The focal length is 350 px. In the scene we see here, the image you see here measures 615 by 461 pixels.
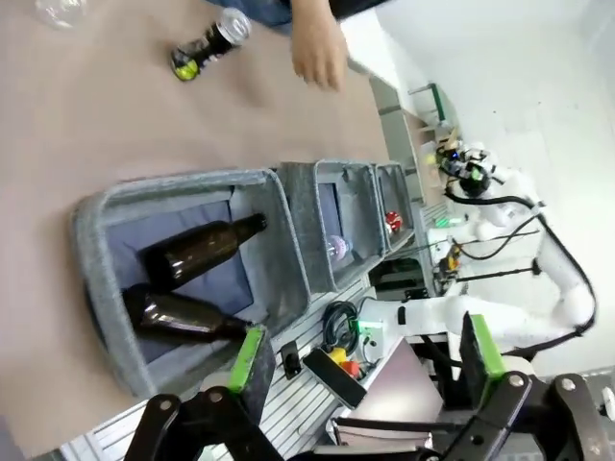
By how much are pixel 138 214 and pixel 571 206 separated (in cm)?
366.2

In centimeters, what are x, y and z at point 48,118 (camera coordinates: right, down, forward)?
(-28.7, -13.0, 29.1)

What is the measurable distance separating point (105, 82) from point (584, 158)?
12.157 feet

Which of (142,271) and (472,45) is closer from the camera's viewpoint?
(142,271)

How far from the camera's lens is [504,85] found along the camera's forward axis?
111.02 inches

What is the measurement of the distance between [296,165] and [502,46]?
11.150ft

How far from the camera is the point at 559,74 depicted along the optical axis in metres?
2.47

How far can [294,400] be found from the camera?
78.4 cm

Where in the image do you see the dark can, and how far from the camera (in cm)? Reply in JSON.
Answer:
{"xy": [202, 45], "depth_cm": 41.5}

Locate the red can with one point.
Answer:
(392, 222)

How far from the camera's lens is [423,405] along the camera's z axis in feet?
3.73

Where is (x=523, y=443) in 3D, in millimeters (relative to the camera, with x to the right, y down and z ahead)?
(2024, 1949, 2397)

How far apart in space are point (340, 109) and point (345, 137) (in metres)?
0.09

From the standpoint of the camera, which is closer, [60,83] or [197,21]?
[60,83]

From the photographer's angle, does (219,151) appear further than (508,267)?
No

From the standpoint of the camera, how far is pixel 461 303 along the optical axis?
89.5cm

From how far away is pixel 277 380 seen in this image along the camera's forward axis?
2.441 ft

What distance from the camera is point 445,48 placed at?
2.93 metres

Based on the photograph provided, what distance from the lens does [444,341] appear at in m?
2.06
